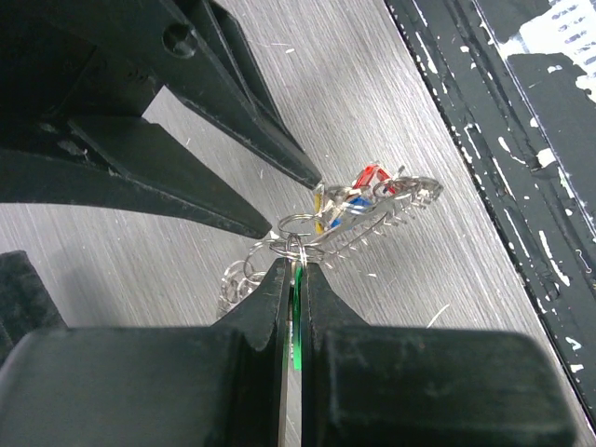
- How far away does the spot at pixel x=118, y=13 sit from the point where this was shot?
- about 83 millimeters
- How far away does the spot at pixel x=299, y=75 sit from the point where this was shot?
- about 359 millimeters
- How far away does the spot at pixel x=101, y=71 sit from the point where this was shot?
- about 119 millimeters
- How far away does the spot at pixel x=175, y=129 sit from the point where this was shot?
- about 407 millimeters
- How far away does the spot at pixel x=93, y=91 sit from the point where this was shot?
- about 122 millimeters
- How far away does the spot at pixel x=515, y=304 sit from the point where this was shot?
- about 315 millimeters
